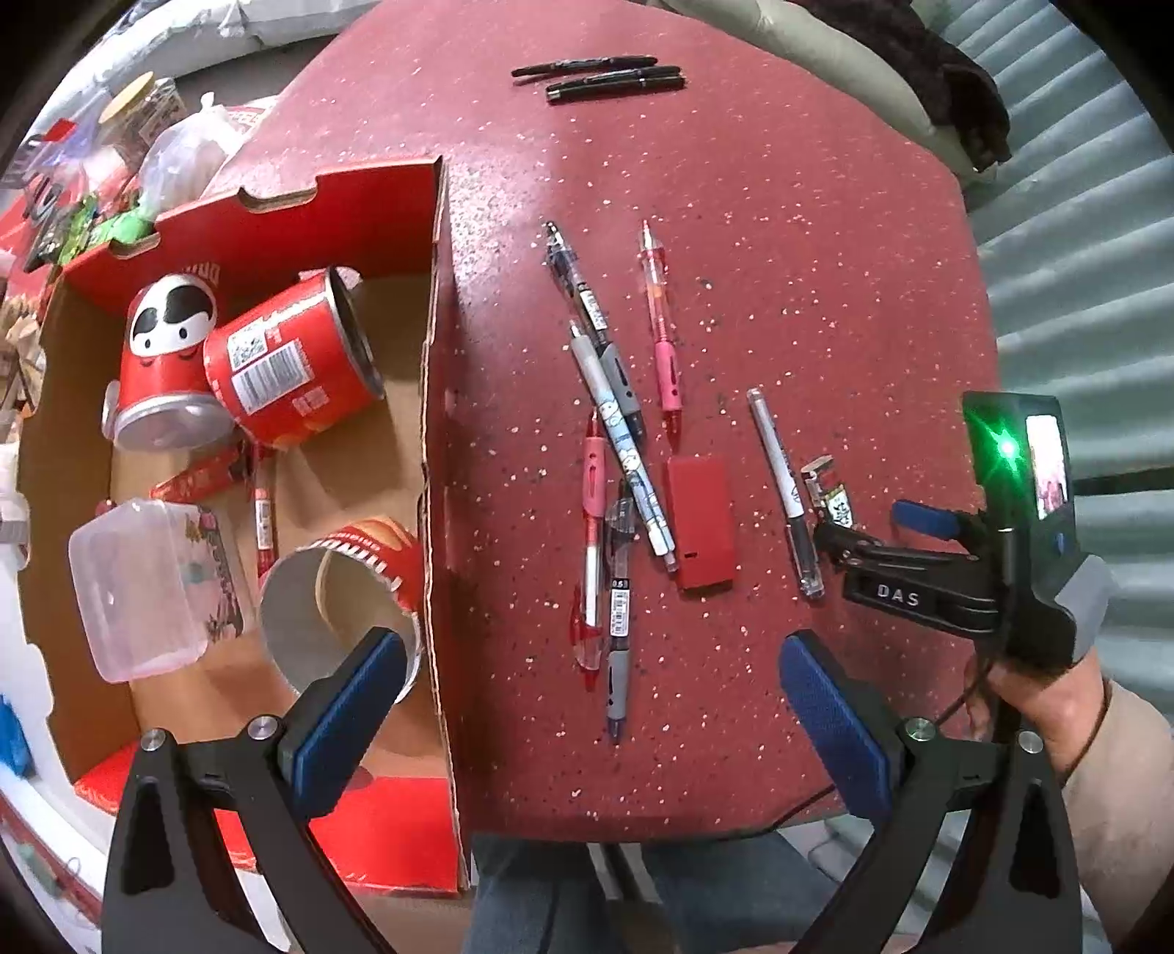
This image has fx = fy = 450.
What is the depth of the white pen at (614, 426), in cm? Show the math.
Physical span: about 14.3 cm
Opposite edges: (571, 321), (674, 571)
Apparent span = sqrt((674 - 571)^2 + (571 - 321)^2) = 270 px
Distance = focal length * physical span / apparent span = 450 * 14.3 / 270 = 23.8 cm
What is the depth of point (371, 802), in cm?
16.7
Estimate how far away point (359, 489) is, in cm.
20.0
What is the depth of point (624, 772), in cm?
22.7
